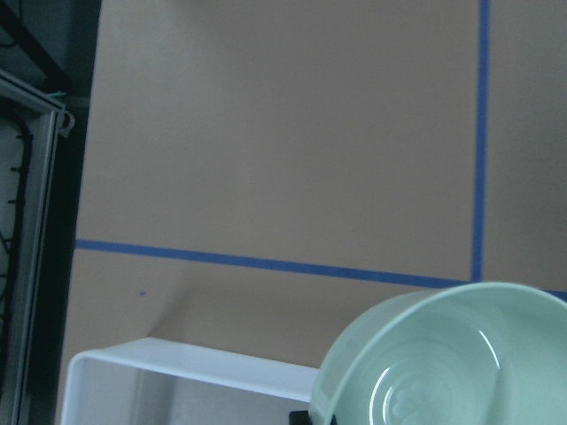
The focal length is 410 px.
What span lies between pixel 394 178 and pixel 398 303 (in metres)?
0.234

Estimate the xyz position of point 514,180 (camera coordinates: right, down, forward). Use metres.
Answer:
(0.216, -0.033, 0.386)

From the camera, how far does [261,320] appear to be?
400 mm

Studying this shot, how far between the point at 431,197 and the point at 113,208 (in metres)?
0.319

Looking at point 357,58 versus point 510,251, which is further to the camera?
point 357,58

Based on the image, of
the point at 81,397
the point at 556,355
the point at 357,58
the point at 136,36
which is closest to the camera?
the point at 556,355

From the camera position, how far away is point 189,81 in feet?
1.413

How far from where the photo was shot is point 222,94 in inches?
16.76

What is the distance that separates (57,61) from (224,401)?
137.1 centimetres

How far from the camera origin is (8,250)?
121.0cm

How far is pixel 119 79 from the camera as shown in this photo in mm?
439

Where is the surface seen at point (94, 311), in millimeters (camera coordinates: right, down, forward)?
(-193, 98, 419)

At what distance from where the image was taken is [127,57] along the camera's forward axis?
0.440 metres

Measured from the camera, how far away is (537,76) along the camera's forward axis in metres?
0.393

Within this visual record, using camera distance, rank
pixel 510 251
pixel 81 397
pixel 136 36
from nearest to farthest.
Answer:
pixel 81 397 < pixel 510 251 < pixel 136 36

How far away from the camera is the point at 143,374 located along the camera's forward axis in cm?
40.6

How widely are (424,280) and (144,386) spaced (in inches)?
11.43

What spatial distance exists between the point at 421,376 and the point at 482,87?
0.307m

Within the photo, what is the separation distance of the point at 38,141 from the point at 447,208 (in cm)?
123.9

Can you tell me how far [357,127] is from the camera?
0.407 metres

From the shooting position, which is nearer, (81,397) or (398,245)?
(81,397)

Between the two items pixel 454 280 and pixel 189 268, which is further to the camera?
pixel 189 268

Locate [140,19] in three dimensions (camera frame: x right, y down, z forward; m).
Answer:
(-0.154, -0.210, 0.443)
